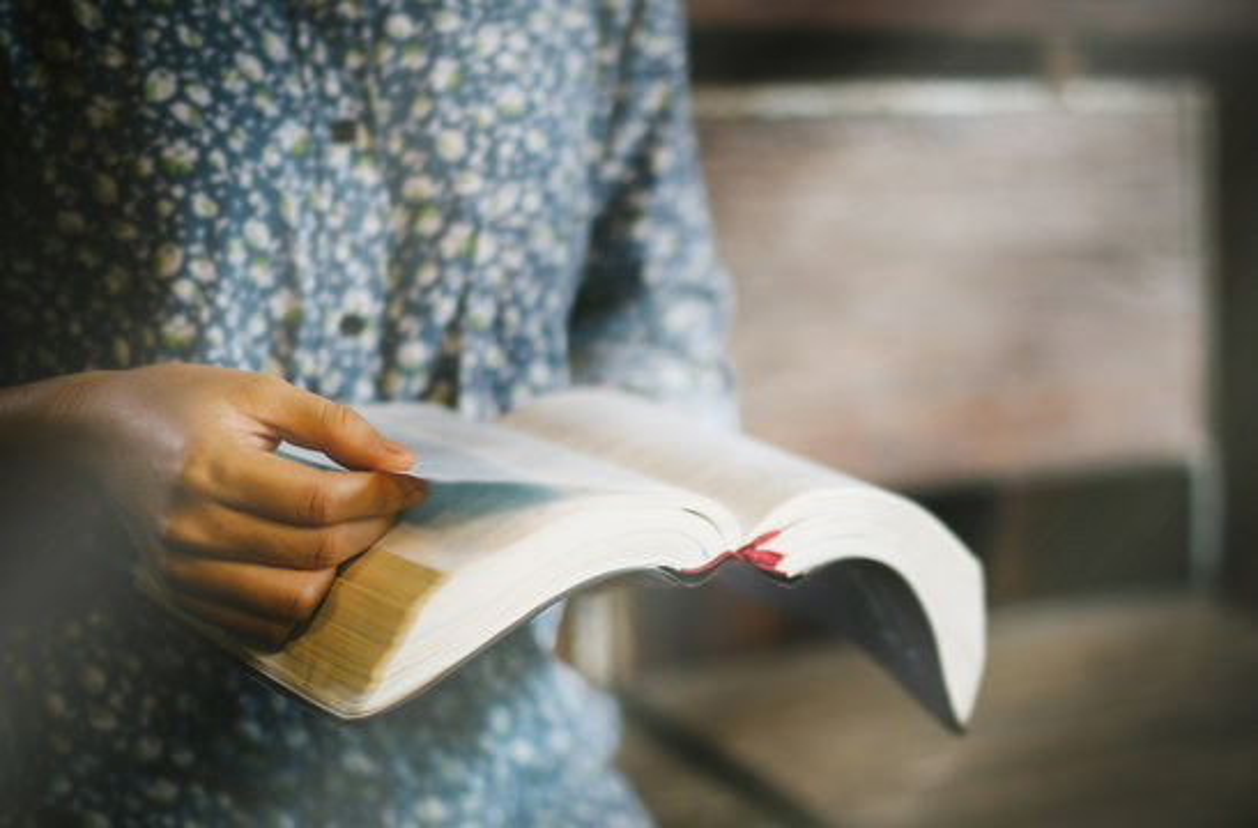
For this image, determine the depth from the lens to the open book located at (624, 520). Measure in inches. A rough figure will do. ~17 in
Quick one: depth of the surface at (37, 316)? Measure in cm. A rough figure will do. ~51 cm
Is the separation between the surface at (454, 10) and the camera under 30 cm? No
